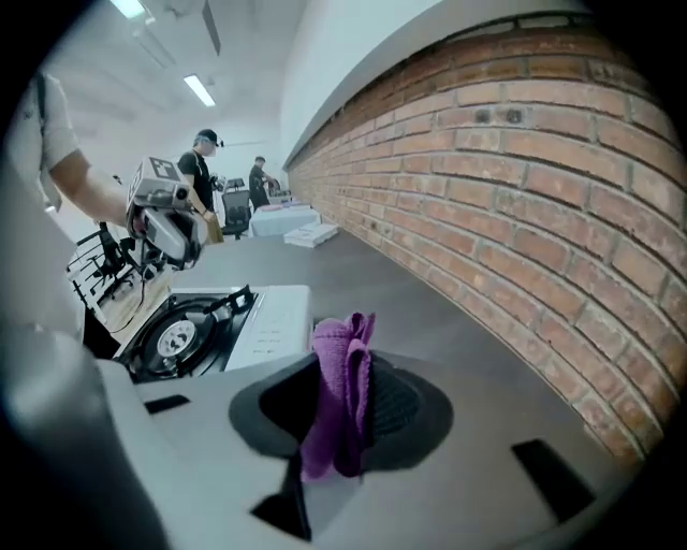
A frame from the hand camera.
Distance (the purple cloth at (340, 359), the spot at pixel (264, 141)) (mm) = 4764
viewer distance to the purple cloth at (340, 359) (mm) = 88
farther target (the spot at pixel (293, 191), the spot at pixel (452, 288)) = spot at pixel (293, 191)
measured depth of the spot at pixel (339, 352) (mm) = 91
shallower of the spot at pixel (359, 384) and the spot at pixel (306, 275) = spot at pixel (359, 384)
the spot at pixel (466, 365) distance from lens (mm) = 225
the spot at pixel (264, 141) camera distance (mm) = 3054
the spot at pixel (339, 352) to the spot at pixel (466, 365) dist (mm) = 290
